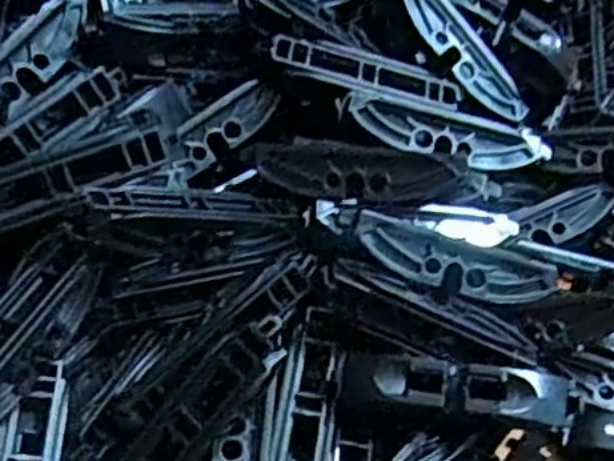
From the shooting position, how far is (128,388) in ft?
0.819

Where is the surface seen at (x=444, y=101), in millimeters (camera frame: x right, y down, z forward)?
(54, -50, 306)

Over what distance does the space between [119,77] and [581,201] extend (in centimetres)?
18.4

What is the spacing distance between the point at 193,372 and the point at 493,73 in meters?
0.169

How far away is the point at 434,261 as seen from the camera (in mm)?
266

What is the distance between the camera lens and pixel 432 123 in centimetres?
29.6

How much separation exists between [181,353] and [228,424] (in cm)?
2.8

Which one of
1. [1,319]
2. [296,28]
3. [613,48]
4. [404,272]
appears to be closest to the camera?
[1,319]

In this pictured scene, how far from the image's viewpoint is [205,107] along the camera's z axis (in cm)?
30.4

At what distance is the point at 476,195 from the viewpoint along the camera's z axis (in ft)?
0.956

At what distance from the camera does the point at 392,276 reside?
0.263 m

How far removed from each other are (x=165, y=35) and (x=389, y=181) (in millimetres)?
102

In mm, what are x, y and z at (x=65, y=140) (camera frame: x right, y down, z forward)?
(-86, -32, 283)

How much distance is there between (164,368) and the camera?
0.249 meters

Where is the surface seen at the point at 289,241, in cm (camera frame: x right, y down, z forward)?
(-0.6, 0.4, 27.9)

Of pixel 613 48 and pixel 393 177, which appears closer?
pixel 393 177

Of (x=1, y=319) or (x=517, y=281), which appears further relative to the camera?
(x=517, y=281)

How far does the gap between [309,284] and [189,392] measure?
0.179 feet

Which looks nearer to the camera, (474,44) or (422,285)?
(422,285)

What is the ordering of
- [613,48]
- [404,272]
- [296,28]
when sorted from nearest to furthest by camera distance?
[404,272] < [296,28] < [613,48]

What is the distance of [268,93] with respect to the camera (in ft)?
1.021

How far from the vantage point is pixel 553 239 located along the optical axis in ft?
1.000
